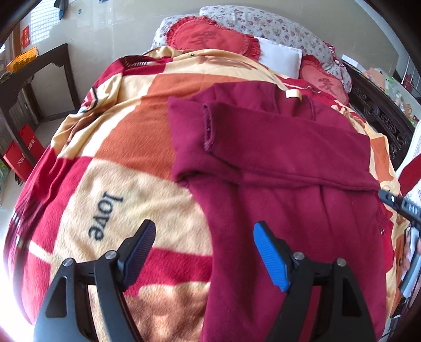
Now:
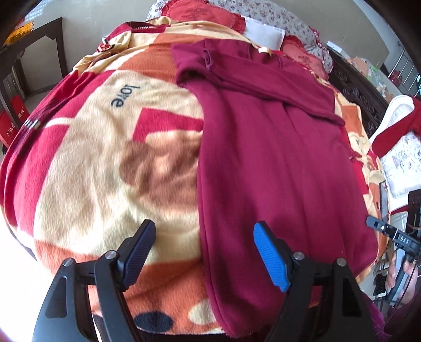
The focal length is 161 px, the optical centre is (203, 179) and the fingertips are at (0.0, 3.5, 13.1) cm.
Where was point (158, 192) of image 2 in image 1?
out of view
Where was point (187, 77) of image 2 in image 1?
[189, 175]
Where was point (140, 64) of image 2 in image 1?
[124, 146]
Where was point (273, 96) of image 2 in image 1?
[308, 183]
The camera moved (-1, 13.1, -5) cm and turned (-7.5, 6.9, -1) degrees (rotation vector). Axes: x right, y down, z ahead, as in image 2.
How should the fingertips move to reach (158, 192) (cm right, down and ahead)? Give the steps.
In image 1: out of view, so can't triangulate
Estimated depth: about 14.1 cm
Right of the camera = (x - centre x) * depth / focal length = (158 - 203) * 14.1 / 161 = -3.9 cm
Down from the camera = (y - centre y) * depth / focal length = (192 - 179) * 14.1 / 161 = 1.1 cm
From the fingertips = (right, down, depth) - fingertips = (-3.9, 1.1, 14.1) - (0.0, 3.5, 13.1) = (-3.9, -2.4, 1.0) cm
Between the fingers? no
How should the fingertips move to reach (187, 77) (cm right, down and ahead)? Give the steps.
In image 1: (189, 175)
Lens distortion: too large to triangulate
Estimated depth: about 21.3 cm
Right of the camera: about -2.4 cm
Down from the camera: about -15.8 cm
From the fingertips = (right, down, depth) - fingertips = (-2.4, -15.8, 21.3) - (0.0, 3.5, 13.1) = (-2.4, -19.3, 8.2) cm
Between the fingers? no
